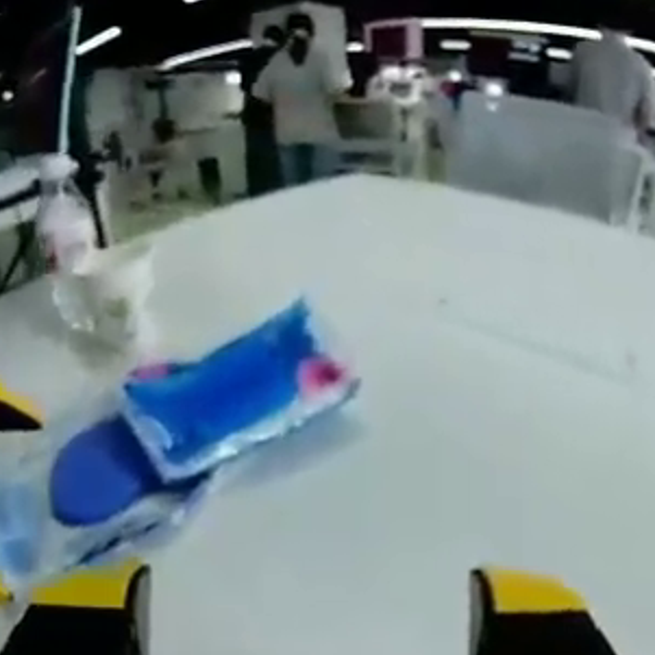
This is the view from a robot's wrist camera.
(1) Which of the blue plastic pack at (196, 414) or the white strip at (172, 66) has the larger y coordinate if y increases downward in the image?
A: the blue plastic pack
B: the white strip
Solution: A: the blue plastic pack
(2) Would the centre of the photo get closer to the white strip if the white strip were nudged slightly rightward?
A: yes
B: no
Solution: A: yes
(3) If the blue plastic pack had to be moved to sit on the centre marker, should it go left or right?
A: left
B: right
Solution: B: right
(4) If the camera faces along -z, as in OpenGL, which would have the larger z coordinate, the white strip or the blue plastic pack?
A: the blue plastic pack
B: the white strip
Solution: A: the blue plastic pack
